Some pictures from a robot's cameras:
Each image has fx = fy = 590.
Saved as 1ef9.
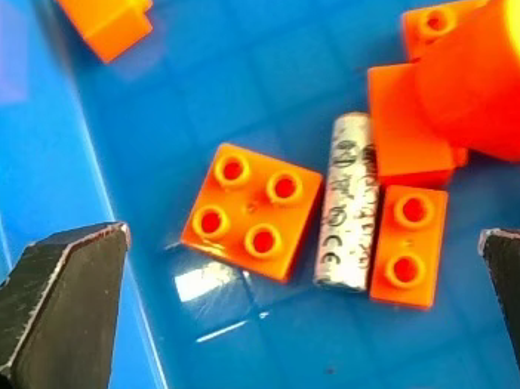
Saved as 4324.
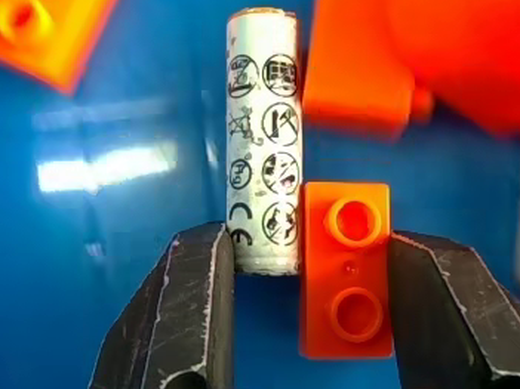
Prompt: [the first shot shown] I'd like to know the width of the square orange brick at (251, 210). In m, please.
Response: About 0.031 meters, judging by the image.

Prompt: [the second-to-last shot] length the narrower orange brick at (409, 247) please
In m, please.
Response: Approximately 0.030 meters.

